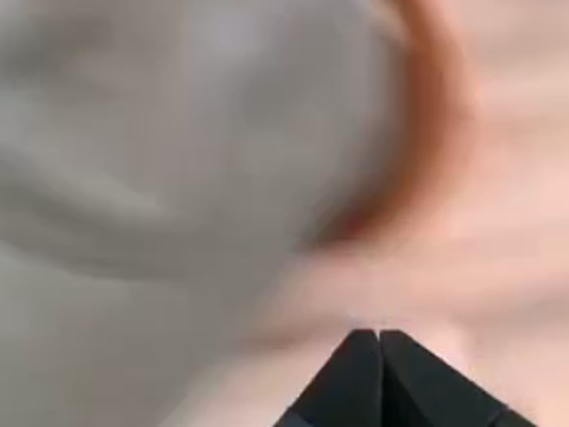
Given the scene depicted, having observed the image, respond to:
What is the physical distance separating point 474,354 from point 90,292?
0.18m

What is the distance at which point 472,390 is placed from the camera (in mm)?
76

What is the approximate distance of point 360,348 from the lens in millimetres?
94

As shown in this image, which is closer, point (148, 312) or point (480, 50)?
point (148, 312)

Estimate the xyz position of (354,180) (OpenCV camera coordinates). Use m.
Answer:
(0.035, -0.016, 0.318)

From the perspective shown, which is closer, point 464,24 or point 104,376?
point 104,376

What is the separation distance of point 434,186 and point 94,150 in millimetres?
163

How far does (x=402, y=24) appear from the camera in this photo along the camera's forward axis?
33.2cm

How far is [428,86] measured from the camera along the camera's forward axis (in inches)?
12.95

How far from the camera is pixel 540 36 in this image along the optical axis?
0.34m

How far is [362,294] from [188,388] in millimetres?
93

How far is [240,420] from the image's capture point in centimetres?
29.6

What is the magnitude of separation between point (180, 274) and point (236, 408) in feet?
0.22

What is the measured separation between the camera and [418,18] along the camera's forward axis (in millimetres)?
333

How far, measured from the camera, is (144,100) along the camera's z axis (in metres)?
0.31

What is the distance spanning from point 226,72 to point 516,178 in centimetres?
15.4

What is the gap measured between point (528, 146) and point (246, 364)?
180 mm

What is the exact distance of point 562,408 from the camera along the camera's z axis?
0.31 m

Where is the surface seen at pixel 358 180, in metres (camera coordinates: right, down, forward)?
(0.037, -0.016, 0.318)

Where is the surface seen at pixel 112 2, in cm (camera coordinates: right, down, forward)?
(-7.9, -9.7, 31.0)

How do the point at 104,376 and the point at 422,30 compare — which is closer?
the point at 104,376
